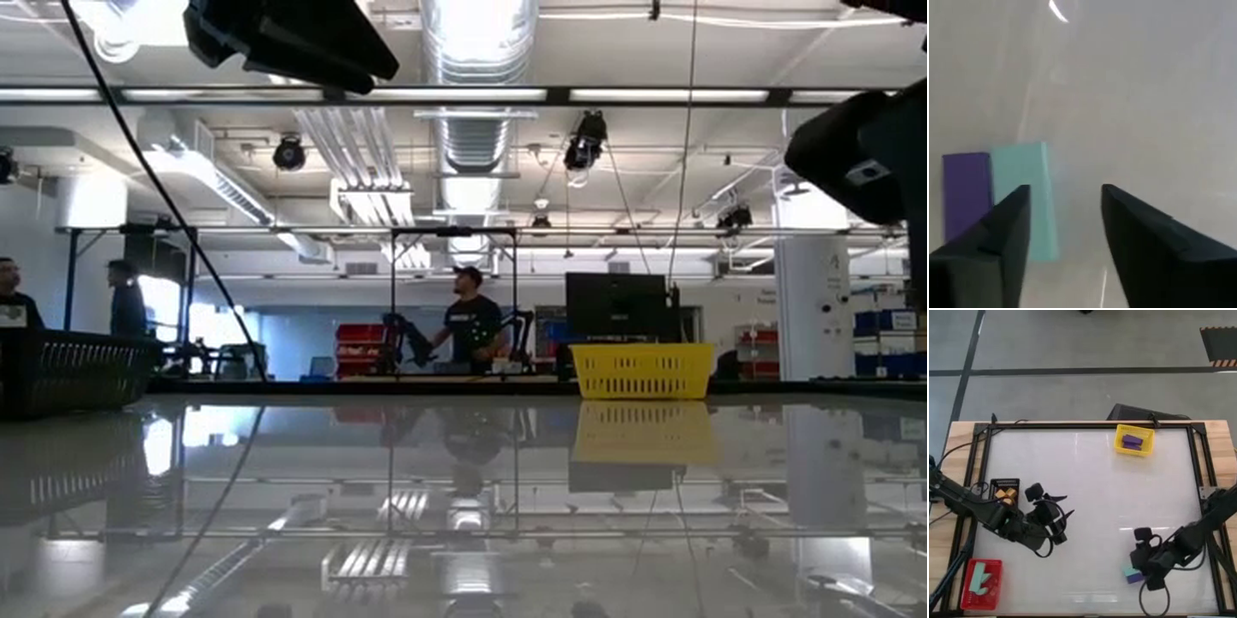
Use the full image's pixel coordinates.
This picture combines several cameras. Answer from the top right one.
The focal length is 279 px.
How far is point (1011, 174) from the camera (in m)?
0.143
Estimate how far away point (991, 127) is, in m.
0.165
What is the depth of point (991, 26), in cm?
17.8
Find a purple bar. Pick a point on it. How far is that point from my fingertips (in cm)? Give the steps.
Where the fingertips would meet: pixel (1073, 198), depth: about 10.9 cm
Purple bar: pixel (966, 192), depth: about 14.1 cm
Forward = object depth - fingertip depth = 14.1 - 10.9 = 3.2 cm
Right of the fingertips: about -5.1 cm
Down from the fingertips: about 0.3 cm
Total distance = sqrt(forward^2 + right^2 + down^2) = sqrt(3.2^2 + (-5.1)^2 + 0.3^2) = 6.0 cm
